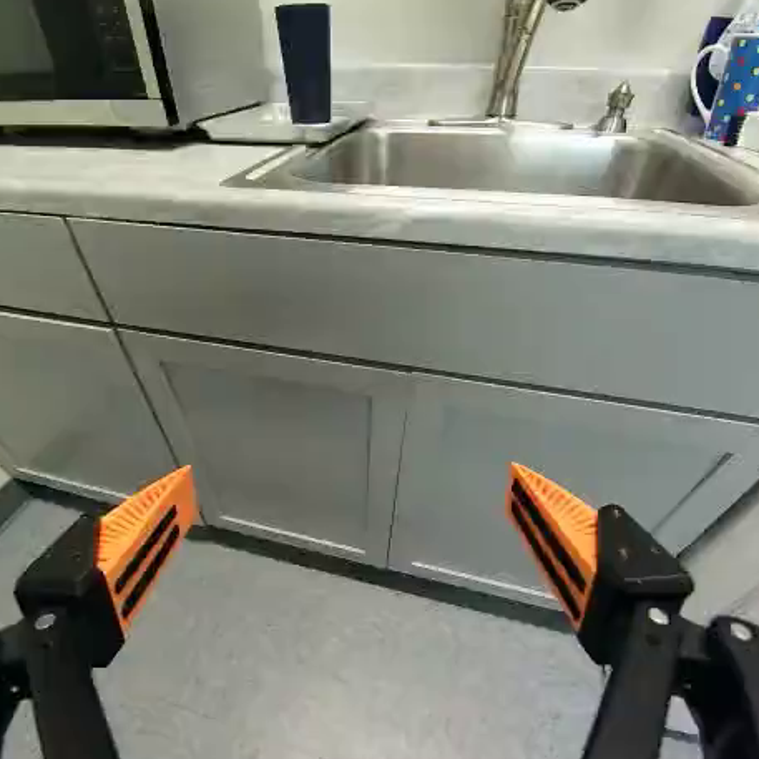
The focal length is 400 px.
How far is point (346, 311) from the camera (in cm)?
48.3
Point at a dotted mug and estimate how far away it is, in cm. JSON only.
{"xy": [758, 57], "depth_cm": 55.3}
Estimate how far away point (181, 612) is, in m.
0.907
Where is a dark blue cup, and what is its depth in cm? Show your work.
Pixel: (304, 30)
Edge pixels: (283, 64), (330, 63)
Size in pixels = √((330 - 283)² + (64 - 63)²) = 47 px
Real size ≈ 7.7 cm
Distance from the camera = focal length · real size / size in pixels = 400 · 7.7 / 47 = 65.5 cm
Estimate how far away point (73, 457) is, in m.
0.956
